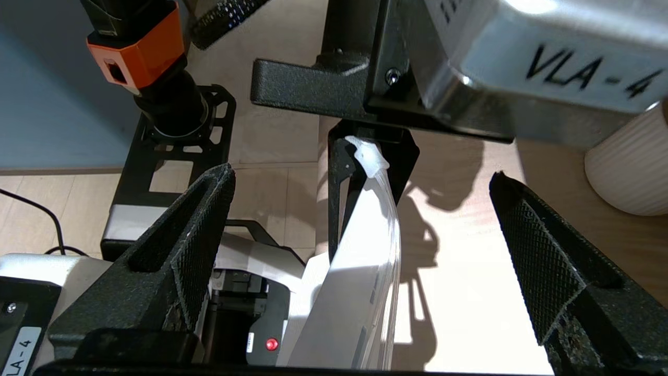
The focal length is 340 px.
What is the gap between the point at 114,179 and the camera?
1395 millimetres

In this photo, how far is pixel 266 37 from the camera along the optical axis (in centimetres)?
178.9

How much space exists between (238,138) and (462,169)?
1.256 m

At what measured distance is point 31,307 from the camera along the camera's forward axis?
8.44 inches

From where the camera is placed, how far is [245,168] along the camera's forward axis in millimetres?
1388

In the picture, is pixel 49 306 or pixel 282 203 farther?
pixel 282 203

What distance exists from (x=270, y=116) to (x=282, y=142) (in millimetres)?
160

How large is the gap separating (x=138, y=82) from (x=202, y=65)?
4.789ft

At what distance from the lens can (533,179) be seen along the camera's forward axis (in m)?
0.346

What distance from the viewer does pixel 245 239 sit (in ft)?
3.061

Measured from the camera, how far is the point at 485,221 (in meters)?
0.332

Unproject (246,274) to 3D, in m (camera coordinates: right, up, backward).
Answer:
(-0.237, -0.233, -0.895)

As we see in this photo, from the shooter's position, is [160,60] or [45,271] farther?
[160,60]

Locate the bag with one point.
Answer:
(340,292)

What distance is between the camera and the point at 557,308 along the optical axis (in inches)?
3.31

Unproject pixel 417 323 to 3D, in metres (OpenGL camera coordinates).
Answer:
(0.073, -0.120, -0.296)

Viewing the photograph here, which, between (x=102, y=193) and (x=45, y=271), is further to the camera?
(x=102, y=193)

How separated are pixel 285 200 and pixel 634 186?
110.3cm
